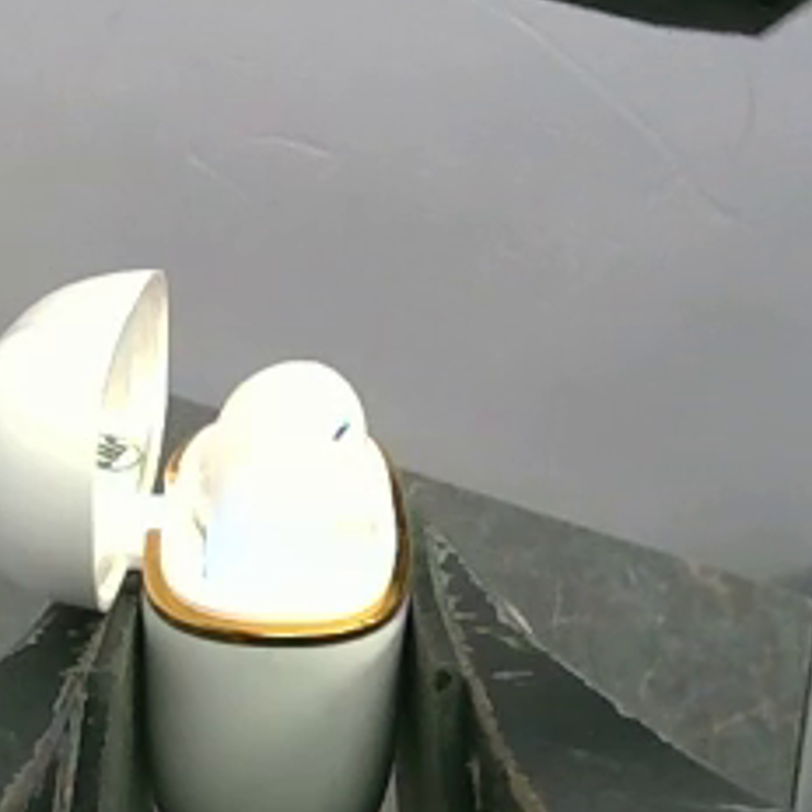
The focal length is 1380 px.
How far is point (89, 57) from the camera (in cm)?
87.3
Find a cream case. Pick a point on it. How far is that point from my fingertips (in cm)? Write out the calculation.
Where the fingertips would meet: at (284, 559), depth ~ 14.9 cm
Cream case: at (267, 547), depth ~ 11.4 cm
Forward = object depth - fingertip depth = 11.4 - 14.9 = -3.5 cm
Right of the fingertips ~ -0.1 cm
Down from the fingertips ~ -0.5 cm
Straight-line distance = sqrt(forward**2 + right**2 + down**2) = sqrt((-3.5)**2 + (-0.1)**2 + (-0.5)**2) = 3.5 cm
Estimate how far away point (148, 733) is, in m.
0.116
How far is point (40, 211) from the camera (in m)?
0.920
